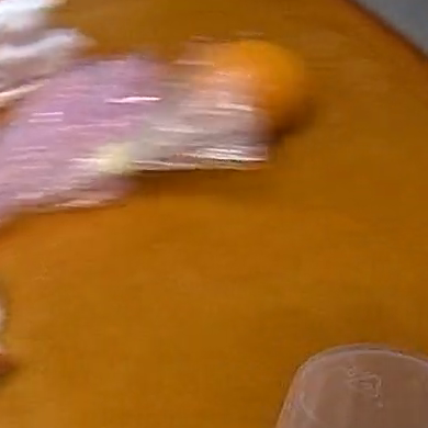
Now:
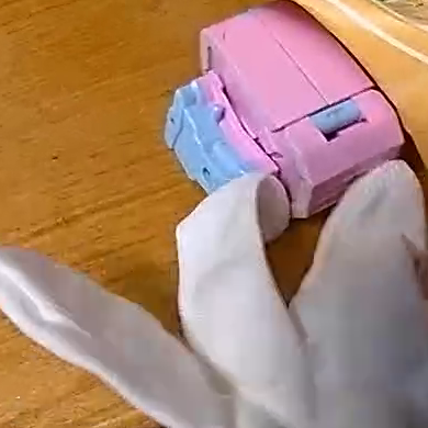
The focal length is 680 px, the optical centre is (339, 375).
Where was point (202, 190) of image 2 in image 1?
out of view
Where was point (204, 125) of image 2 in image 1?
out of view
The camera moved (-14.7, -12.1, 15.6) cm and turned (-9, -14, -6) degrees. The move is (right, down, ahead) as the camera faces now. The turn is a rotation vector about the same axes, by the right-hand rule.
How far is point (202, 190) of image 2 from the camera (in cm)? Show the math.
Match in image 1: out of view, so can't triangulate
Depth ≈ 16.6 cm
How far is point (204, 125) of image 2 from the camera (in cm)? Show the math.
Match in image 1: out of view, so can't triangulate
Depth ≈ 14.9 cm
